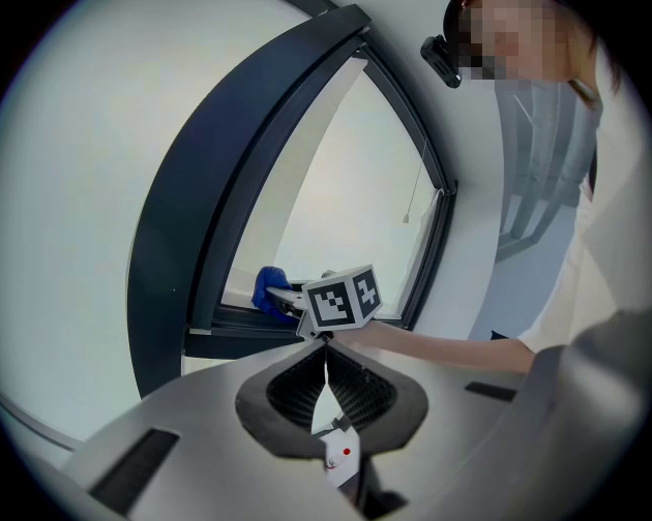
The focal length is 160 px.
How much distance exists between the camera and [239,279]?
11.14 inches

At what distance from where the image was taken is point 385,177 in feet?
1.511

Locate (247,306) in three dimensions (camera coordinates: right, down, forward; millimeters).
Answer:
(-143, 84, 262)

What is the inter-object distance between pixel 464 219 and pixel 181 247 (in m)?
1.038

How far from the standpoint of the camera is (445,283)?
2.142ft

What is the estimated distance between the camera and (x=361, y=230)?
0.451 m

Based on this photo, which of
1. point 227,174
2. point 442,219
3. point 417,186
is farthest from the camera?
point 442,219

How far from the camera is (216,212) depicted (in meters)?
0.167

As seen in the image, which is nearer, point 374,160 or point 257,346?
point 257,346

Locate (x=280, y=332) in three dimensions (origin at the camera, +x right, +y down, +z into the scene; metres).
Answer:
(-0.086, 0.138, 0.278)

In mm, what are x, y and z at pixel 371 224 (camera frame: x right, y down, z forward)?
(140, -111, 470)

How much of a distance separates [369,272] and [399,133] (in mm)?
592

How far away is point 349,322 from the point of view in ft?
0.567

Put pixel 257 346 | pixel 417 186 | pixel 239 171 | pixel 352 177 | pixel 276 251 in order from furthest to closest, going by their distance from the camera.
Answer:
pixel 417 186 → pixel 352 177 → pixel 276 251 → pixel 257 346 → pixel 239 171

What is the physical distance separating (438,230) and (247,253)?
0.851 meters

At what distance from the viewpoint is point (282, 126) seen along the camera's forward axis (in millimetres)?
183

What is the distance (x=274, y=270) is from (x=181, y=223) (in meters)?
0.179

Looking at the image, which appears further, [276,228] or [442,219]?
[442,219]

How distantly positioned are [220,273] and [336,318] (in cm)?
16.3

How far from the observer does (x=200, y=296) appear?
0.174m

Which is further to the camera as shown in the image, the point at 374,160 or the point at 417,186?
the point at 417,186

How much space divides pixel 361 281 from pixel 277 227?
0.675 feet

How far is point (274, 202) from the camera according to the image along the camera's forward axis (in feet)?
0.944
